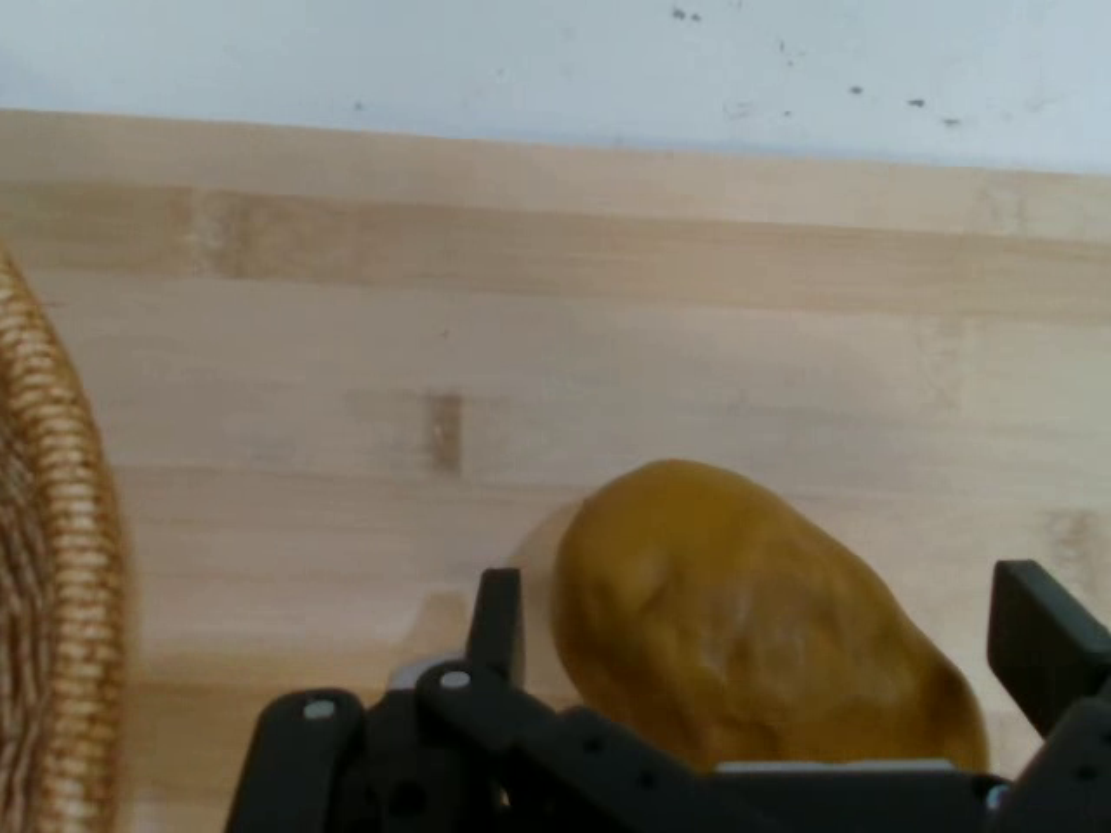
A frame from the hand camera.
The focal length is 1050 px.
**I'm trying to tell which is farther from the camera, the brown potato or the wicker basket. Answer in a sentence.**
The brown potato is further.

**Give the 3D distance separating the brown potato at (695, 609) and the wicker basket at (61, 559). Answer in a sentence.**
The distance is about 10.3 centimeters.

